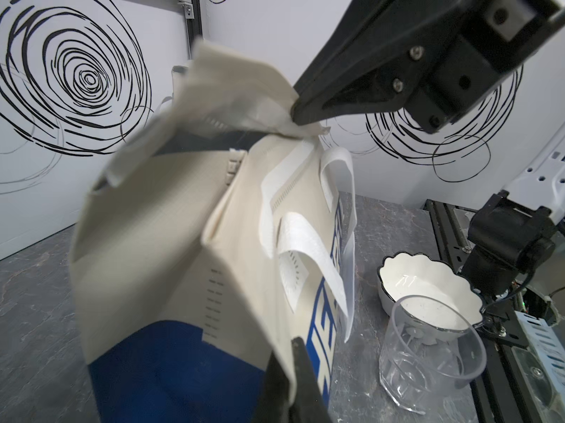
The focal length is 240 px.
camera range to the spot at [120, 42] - 54.7 cm
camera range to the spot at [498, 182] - 57.7 cm
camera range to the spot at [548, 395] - 26.8 cm
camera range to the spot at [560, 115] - 48.6 cm
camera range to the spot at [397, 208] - 61.2 cm
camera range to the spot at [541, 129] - 50.6 cm
